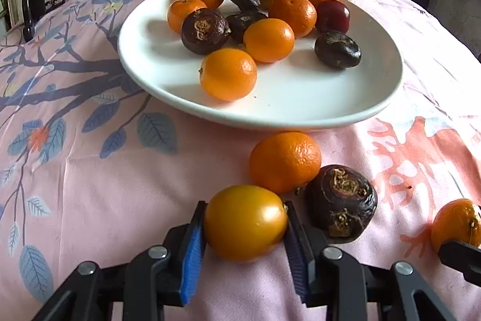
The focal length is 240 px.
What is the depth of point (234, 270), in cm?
10.9
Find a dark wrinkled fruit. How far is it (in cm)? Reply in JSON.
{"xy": [341, 203], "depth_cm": 11.2}
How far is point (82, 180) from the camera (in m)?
0.130
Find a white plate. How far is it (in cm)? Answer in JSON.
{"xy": [323, 107], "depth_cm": 16.7}
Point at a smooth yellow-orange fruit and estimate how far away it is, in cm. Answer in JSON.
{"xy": [246, 227], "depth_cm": 9.4}
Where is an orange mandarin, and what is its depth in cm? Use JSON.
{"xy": [285, 161], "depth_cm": 11.4}
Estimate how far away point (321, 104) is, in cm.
16.9
